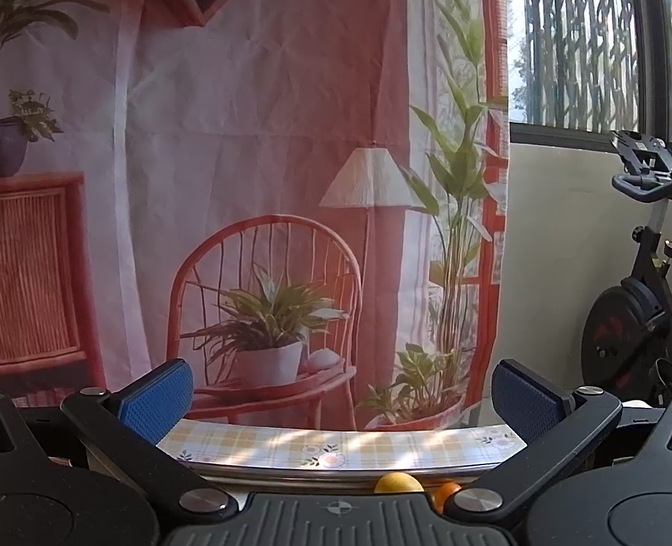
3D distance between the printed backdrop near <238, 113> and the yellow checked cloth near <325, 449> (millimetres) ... 565
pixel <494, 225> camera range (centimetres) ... 120
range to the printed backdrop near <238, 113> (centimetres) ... 75
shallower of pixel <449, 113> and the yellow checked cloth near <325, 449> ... yellow checked cloth near <325, 449>
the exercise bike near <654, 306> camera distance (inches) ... 46
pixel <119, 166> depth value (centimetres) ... 66
